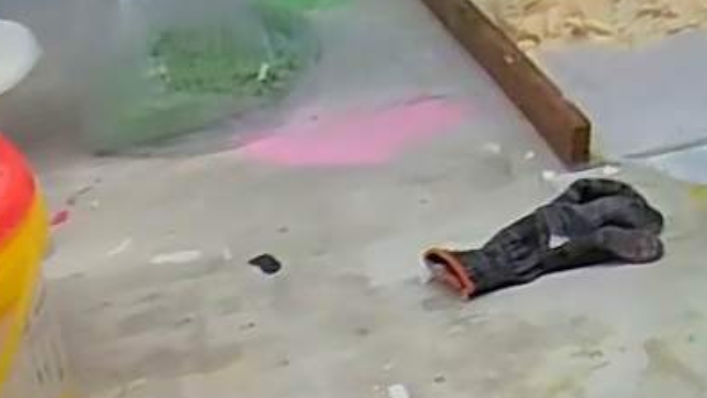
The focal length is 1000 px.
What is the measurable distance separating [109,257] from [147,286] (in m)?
0.054

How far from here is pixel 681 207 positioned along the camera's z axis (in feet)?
2.468

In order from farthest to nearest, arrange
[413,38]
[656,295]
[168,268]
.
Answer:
1. [413,38]
2. [168,268]
3. [656,295]

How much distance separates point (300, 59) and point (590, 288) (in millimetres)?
396

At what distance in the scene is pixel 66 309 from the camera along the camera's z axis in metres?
0.708

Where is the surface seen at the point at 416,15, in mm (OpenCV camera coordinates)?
(67, -197, 1095)

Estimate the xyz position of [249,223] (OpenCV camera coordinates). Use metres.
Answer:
(-0.084, 0.020, 0.792)

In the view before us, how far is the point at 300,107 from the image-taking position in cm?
94.9

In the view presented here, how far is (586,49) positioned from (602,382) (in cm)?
44.6

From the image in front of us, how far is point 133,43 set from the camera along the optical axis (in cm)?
84.6

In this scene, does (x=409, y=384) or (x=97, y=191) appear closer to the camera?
(x=409, y=384)

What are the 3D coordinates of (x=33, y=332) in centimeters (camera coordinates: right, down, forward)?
(-18.4, 7.7, 56.0)

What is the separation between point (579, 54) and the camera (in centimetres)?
96.3

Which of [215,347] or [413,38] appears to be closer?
[215,347]

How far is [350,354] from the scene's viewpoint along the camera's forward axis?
0.651m

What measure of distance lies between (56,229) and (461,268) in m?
0.342

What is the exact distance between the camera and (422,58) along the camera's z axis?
3.323 feet

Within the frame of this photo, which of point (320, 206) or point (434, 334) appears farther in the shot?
point (320, 206)

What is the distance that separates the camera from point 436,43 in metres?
1.034

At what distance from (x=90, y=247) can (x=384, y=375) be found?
28.4cm

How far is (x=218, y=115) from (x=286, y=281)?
22.8 cm

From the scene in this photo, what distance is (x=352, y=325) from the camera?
677 millimetres

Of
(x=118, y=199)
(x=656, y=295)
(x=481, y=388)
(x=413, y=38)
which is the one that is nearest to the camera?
(x=481, y=388)
